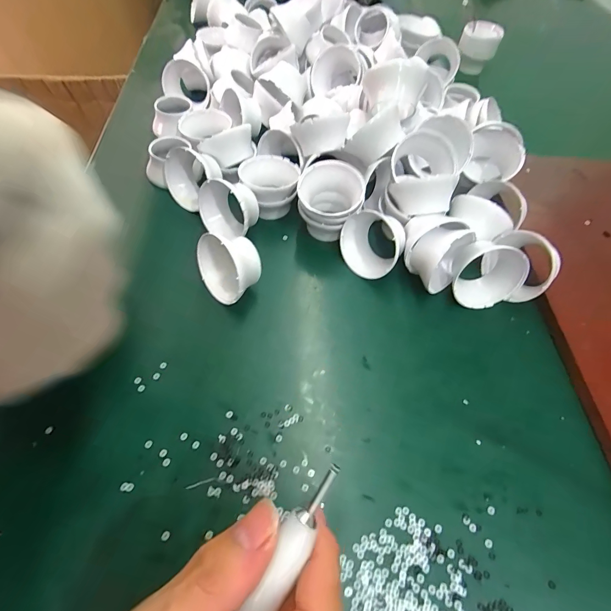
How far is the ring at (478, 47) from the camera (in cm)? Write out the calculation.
Endpoints: (475, 20), (475, 75)
Actual size ≈ 8.3 cm
Size in pixels = 75 - 20 = 55 px
Focal length ≈ 350 px
Depth = focal length × actual size / size in pixels = 350 × 8.3 / 55 = 52.8 cm
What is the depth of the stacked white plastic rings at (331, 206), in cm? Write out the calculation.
Endpoints: (332, 159), (332, 241)
Actual size ≈ 7.1 cm
Size in pixels = 241 - 159 = 82 px
Depth = focal length × actual size / size in pixels = 350 × 7.1 / 82 = 30.3 cm
